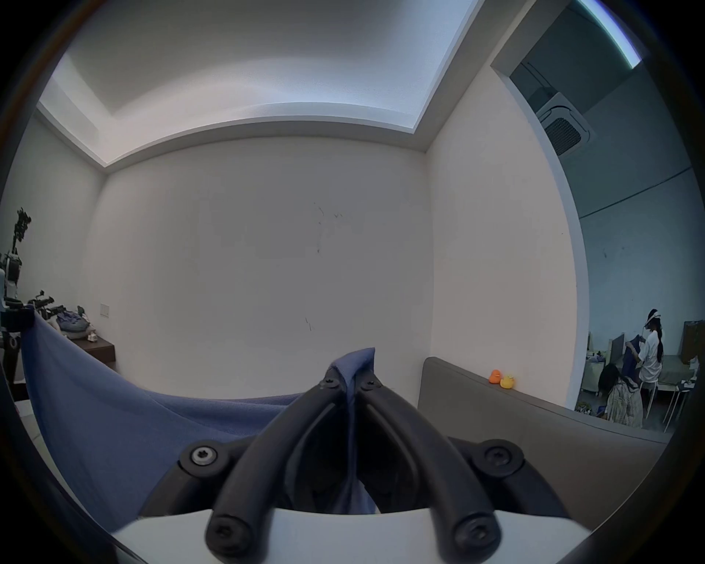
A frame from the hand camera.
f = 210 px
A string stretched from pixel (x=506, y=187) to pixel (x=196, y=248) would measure 1567 mm.
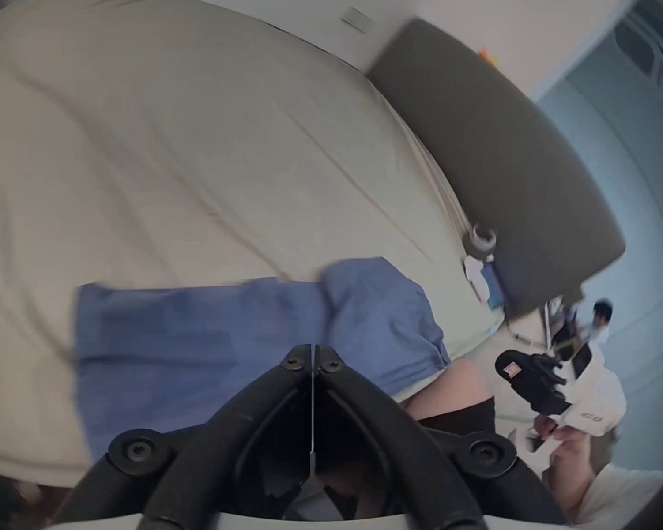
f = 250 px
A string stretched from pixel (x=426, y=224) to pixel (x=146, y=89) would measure 676 mm.
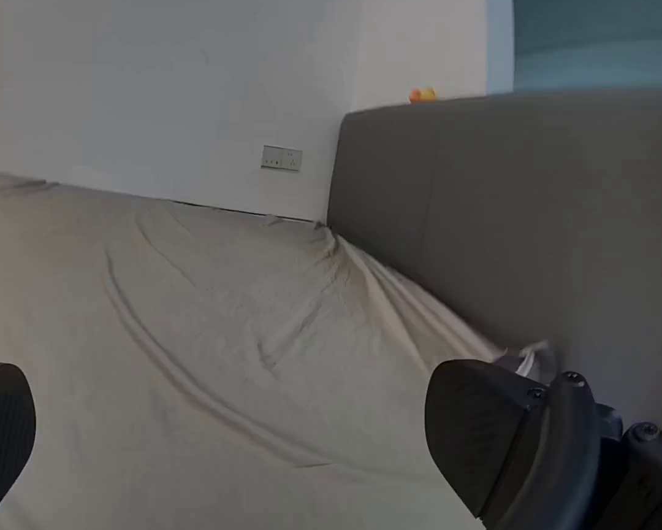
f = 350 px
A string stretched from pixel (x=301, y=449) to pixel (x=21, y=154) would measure 1571 mm.
